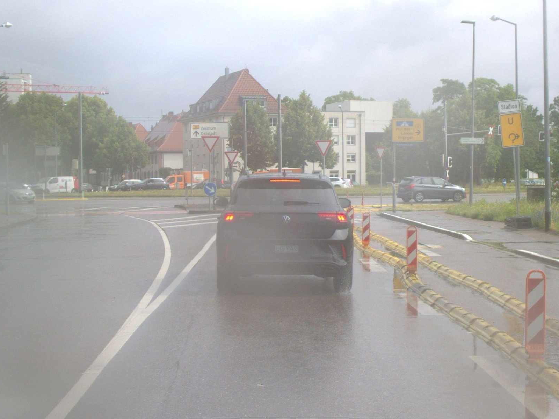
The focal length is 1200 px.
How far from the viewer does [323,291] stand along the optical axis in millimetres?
14741

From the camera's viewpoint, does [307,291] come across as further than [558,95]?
No

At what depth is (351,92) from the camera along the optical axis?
52.0 m

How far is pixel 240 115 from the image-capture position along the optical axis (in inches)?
2213

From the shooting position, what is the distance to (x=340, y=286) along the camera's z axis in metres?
14.8

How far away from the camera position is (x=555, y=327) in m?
9.41

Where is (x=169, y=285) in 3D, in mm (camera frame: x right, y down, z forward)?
(-1551, 1062, 16907)

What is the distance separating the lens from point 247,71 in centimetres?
5595

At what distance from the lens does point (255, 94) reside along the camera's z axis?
5632cm

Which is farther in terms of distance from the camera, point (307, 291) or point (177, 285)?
point (177, 285)

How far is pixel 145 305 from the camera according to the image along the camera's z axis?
573 inches

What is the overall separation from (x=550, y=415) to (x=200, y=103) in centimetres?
4710

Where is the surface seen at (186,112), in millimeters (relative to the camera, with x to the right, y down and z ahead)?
(-4317, -4481, 55594)

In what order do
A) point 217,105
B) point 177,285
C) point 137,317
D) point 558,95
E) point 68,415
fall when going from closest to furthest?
point 68,415 → point 137,317 → point 177,285 → point 558,95 → point 217,105

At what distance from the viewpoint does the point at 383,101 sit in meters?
55.9

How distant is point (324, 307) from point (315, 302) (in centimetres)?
16

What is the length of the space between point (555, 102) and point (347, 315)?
1776 cm

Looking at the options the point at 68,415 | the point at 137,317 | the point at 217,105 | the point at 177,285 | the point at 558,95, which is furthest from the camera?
the point at 217,105

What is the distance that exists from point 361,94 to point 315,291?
42.7 m

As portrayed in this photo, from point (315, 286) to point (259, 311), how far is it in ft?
2.48

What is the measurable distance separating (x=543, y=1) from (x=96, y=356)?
80.2 feet

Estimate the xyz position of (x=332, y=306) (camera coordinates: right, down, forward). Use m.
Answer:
(0.64, 1.18, 14.61)

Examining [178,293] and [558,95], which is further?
[558,95]
